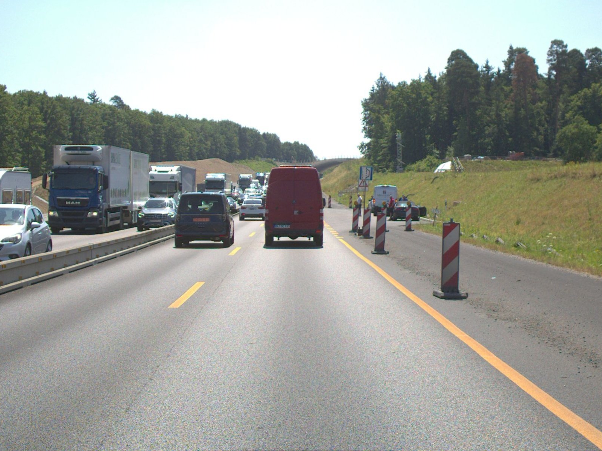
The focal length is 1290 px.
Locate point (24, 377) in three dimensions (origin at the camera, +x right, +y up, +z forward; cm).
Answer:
(-241, -132, 1122)

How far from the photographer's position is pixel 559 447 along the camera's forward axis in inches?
323

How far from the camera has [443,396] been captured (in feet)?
34.1

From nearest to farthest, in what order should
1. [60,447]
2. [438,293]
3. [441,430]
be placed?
[60,447] → [441,430] → [438,293]

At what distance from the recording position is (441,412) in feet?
31.0

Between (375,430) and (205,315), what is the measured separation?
8785 mm

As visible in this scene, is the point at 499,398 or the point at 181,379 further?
the point at 181,379

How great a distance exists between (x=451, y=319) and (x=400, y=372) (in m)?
5.37

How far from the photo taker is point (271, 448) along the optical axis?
8083 millimetres

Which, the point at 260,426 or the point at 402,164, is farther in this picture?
the point at 402,164

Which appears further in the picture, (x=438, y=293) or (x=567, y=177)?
(x=567, y=177)

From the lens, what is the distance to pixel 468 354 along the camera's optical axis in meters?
13.1

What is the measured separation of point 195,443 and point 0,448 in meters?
1.22

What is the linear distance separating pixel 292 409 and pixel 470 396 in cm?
156

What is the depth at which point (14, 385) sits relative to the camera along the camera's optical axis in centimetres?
1095

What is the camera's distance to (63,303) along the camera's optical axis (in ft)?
63.0

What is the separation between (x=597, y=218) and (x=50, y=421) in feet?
134

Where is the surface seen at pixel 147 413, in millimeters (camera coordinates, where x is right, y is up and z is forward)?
(-1122, -1365, 9407)

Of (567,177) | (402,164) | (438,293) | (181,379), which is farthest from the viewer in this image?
(567,177)

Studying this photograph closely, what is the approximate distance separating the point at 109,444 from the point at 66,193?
50.3 metres

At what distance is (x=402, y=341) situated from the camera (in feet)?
47.0

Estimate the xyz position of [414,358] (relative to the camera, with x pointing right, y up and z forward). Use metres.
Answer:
(1.12, -1.30, 12.72)

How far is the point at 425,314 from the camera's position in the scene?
1793 centimetres
